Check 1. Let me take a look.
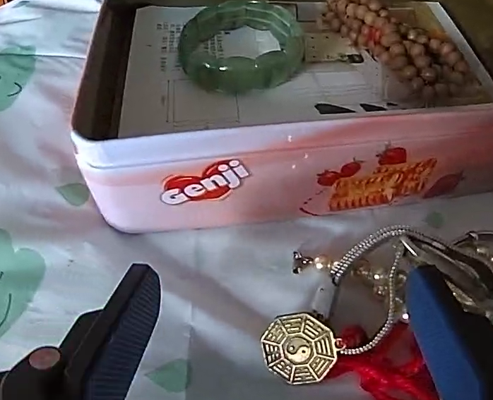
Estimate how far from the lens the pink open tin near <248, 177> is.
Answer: 0.139 metres
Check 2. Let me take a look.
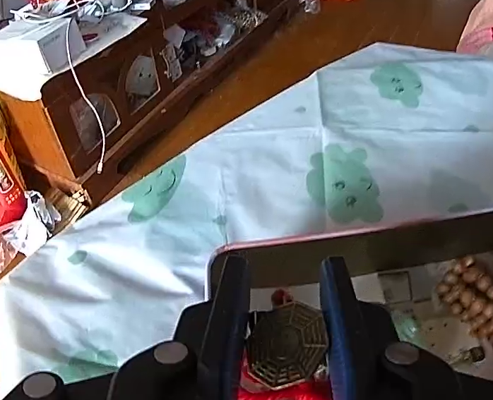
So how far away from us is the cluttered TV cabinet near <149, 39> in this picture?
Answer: 1.131 metres
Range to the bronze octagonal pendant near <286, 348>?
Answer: 0.105 metres
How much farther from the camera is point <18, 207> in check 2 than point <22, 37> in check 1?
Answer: 0.871 metres
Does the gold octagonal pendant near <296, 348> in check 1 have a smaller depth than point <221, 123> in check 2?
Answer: yes
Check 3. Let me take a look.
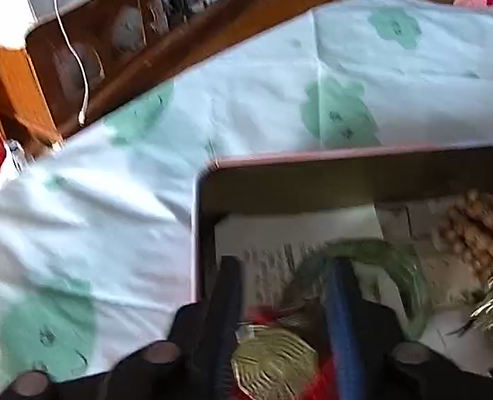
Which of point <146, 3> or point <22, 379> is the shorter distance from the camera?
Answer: point <22, 379>
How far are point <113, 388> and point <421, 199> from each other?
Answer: 0.185 metres
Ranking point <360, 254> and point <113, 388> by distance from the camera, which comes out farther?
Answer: point <360, 254>
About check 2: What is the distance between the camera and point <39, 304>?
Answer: 0.221 metres
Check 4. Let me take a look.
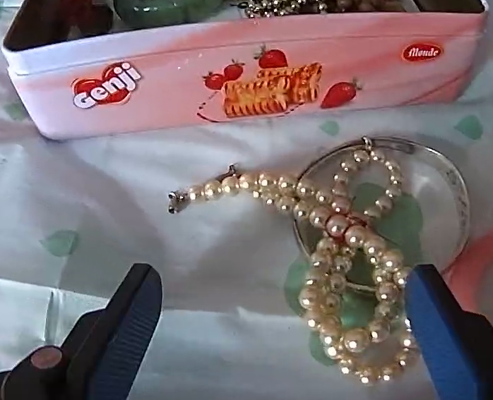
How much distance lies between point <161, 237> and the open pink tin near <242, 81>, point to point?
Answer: 0.064 metres
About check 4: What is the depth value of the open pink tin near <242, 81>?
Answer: 0.159 metres
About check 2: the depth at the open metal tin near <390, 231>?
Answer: 0.195 metres
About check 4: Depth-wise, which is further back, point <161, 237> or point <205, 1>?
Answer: point <205, 1>
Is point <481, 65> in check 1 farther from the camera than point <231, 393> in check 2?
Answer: yes
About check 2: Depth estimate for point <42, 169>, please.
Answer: 1.123 metres
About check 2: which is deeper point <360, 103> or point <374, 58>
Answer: point <374, 58>
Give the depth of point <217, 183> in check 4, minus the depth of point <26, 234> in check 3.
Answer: -0.041 metres
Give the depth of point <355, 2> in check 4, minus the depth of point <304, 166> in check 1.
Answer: 0.062 metres
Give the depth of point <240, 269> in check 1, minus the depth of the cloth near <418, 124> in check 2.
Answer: -0.152 metres
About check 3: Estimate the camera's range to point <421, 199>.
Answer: 0.212 metres
